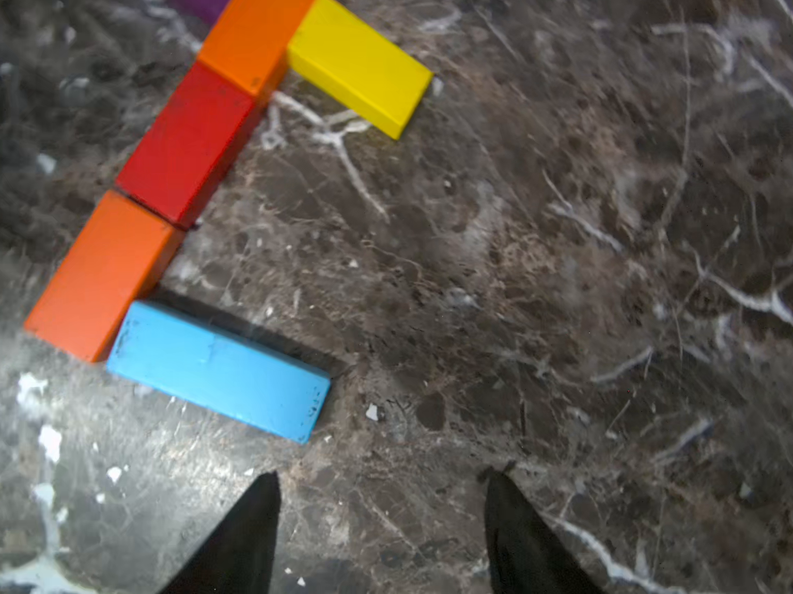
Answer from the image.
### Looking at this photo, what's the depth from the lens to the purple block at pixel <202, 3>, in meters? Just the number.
0.160

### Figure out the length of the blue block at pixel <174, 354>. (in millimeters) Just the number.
88

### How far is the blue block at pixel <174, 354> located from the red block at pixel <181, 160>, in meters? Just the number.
0.076

